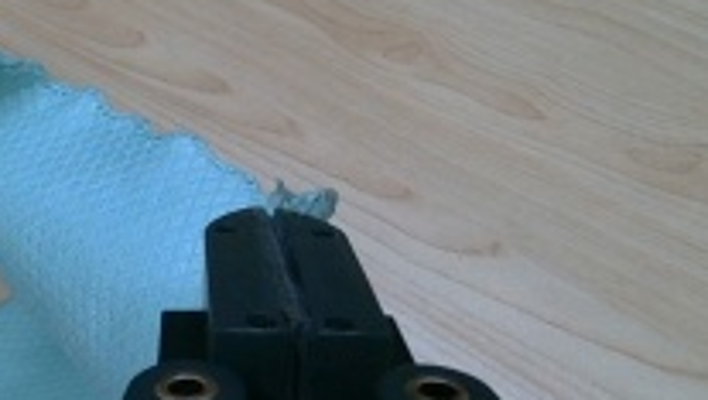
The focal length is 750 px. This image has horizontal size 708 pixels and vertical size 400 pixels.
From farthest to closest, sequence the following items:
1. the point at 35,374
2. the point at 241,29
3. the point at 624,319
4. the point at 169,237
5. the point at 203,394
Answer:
the point at 241,29
the point at 624,319
the point at 35,374
the point at 169,237
the point at 203,394

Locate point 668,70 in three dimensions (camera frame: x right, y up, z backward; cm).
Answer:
(10.8, 4.5, -29.3)

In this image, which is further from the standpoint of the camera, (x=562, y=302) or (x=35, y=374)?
(x=562, y=302)

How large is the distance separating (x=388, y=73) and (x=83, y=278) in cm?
18.8

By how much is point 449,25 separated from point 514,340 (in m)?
0.144

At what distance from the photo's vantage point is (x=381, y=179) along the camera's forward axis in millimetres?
254

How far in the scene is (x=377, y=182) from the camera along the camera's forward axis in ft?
0.831

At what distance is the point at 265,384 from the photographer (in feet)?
0.259

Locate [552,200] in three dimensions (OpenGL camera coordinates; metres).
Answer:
(0.060, -0.001, -0.250)

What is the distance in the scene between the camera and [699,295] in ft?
0.745

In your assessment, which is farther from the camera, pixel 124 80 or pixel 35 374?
pixel 124 80

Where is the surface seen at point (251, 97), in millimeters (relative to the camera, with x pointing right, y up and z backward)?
(-39, 39, -281)

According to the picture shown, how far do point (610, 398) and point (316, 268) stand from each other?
0.452ft

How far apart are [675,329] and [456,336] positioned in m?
0.058

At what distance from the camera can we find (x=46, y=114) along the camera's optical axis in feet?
0.469

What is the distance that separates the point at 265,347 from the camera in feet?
0.258

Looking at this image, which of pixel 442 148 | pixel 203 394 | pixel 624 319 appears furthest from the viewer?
pixel 442 148

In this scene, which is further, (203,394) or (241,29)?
(241,29)

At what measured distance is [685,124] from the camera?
0.899ft

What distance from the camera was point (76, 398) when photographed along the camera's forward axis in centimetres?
19.4

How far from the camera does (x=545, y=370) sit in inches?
8.22

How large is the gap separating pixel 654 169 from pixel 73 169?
7.57 inches

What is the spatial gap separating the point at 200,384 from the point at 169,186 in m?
0.062
